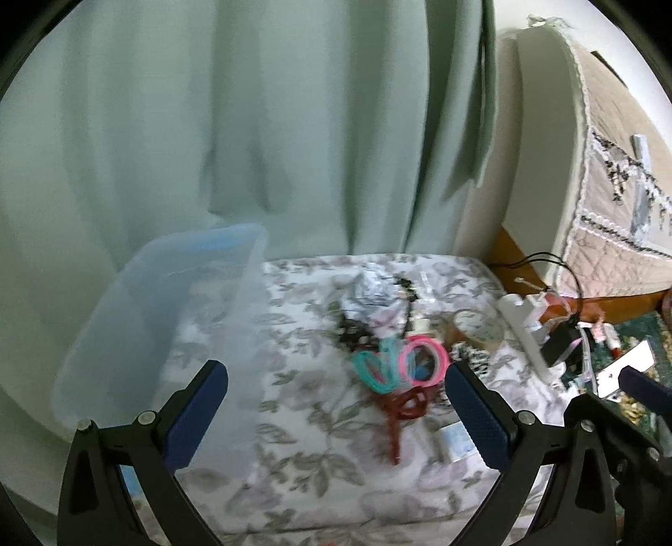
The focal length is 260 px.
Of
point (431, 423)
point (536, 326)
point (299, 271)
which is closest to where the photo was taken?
point (431, 423)

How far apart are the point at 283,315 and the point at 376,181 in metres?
0.278

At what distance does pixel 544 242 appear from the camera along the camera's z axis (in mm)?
337

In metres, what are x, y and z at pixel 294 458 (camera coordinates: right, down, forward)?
(-0.043, 0.190, 0.244)

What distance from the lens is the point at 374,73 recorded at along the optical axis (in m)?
0.286

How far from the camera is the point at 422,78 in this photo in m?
0.281

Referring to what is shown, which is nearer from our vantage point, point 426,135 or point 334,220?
point 426,135

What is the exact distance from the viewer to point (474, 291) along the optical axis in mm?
458

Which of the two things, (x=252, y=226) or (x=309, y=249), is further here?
(x=309, y=249)

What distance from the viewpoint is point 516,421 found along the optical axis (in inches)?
2.30

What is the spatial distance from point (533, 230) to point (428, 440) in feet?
1.303

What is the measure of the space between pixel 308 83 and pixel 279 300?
1.191 feet

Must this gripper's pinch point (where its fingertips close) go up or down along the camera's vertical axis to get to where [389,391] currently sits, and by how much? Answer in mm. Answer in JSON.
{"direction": "down", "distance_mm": 80}

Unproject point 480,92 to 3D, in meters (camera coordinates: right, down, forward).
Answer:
(0.250, -0.332, 0.291)

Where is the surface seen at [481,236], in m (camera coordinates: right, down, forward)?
(0.337, -0.117, 0.510)

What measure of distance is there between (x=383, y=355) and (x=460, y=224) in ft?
1.267

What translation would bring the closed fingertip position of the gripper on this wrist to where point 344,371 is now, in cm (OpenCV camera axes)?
(1.6, 7.8, 21.2)

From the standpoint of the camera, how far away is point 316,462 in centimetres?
24.2

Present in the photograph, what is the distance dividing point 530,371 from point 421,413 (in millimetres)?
213

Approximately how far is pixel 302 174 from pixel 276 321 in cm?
24.6

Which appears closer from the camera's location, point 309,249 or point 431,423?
point 431,423

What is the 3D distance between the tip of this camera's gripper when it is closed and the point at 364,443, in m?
0.198

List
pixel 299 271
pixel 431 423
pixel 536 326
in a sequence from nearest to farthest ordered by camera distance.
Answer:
pixel 431 423 → pixel 536 326 → pixel 299 271

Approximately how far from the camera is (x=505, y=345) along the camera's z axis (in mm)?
356

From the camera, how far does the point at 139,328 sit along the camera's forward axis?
1.020 ft

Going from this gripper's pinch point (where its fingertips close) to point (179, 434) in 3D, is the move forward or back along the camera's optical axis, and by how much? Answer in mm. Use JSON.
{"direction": "back", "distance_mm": 70}

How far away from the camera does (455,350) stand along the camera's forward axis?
297 millimetres
